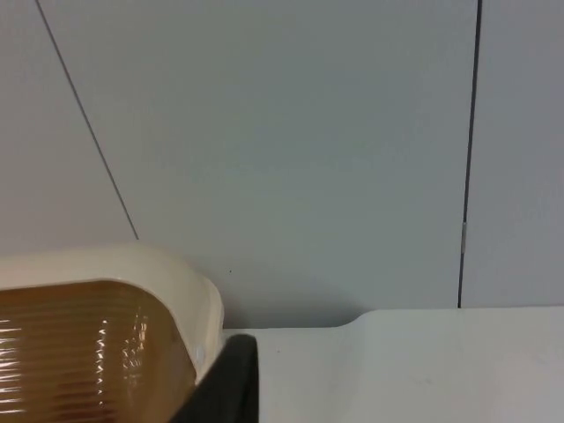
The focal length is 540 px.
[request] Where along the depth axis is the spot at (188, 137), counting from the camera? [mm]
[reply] ~572 millimetres
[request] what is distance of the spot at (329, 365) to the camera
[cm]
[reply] ~67.1 centimetres
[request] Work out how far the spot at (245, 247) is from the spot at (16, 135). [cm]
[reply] ~28.7 centimetres
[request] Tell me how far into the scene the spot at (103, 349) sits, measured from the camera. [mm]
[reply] ~473 millimetres
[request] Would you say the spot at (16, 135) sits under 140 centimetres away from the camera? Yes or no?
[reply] yes
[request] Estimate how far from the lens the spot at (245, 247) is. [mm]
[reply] ~673 millimetres
